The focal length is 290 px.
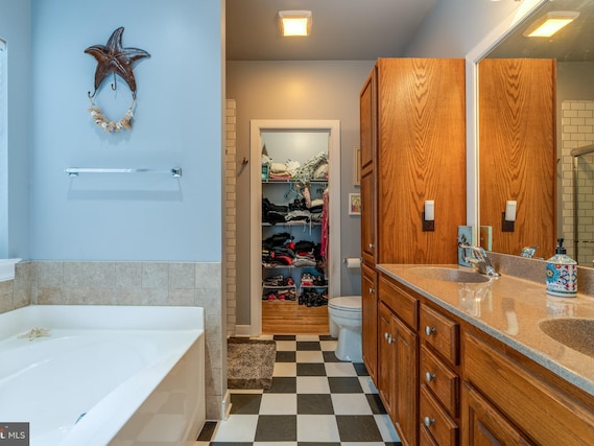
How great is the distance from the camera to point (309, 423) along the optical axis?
164cm

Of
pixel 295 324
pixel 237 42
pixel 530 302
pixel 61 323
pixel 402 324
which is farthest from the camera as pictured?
pixel 295 324

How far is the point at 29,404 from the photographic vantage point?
1270 mm

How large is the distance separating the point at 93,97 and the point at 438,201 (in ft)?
6.99

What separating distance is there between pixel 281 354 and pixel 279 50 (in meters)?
2.67

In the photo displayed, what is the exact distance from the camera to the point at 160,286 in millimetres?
1688

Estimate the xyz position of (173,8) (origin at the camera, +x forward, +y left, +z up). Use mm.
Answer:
(1685, 711, 1234)

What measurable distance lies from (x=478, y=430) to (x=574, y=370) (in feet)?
1.40

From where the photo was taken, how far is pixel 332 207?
285cm

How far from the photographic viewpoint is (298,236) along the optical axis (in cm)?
390

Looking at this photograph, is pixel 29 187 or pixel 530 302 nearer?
pixel 530 302

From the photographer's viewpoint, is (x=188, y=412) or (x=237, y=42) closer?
(x=188, y=412)

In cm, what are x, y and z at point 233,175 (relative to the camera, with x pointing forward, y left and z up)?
(272, 59, 44)

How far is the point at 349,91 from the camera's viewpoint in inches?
112

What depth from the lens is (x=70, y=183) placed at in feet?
5.62

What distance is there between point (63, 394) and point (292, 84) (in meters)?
2.81

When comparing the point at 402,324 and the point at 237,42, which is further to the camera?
the point at 237,42

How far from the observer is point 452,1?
75.6 inches

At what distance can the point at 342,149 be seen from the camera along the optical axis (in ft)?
9.37

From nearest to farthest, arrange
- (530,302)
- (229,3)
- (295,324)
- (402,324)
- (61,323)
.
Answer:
(530,302)
(402,324)
(61,323)
(229,3)
(295,324)

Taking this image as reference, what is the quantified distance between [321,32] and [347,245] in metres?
1.86

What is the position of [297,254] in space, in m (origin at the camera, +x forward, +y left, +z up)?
(3.66, 0.00, -0.39)

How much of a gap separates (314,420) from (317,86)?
106 inches
